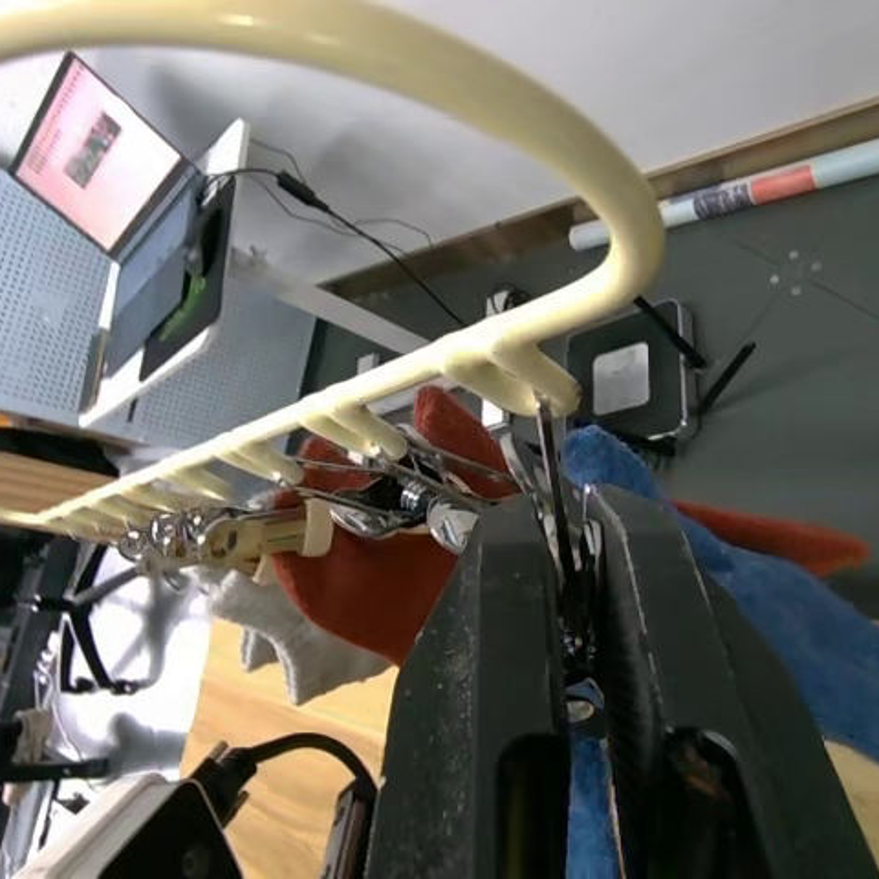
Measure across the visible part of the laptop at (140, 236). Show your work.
True span ≈ 46.4 cm
Opposite edges: (83, 62), (176, 346)
Span in pixels = √((176 − 83)² + (346 − 62)²) = 299 px
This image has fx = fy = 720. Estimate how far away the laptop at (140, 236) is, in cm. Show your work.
Distance from the camera = focal length × true span ÷ span in pixels = 720 × 46.4 ÷ 299 = 111.7 cm
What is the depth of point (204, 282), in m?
1.00
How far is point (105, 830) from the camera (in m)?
0.16
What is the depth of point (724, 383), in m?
1.04
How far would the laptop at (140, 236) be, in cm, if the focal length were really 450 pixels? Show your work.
Distance from the camera = focal length × true span ÷ span in pixels = 450 × 46.4 ÷ 299 = 69.8 cm
